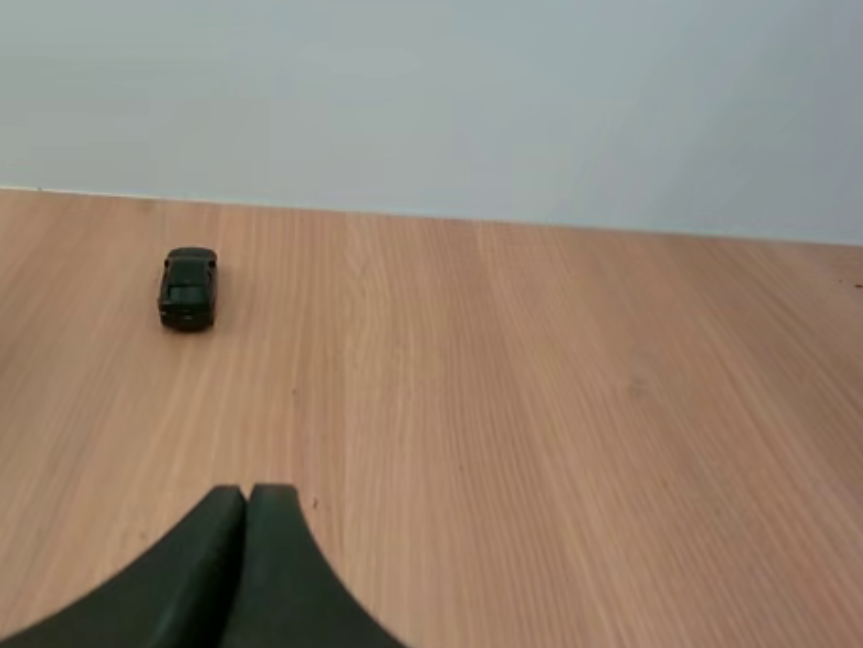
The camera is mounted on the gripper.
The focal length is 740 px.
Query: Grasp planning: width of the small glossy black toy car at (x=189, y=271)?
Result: 2.7 cm.
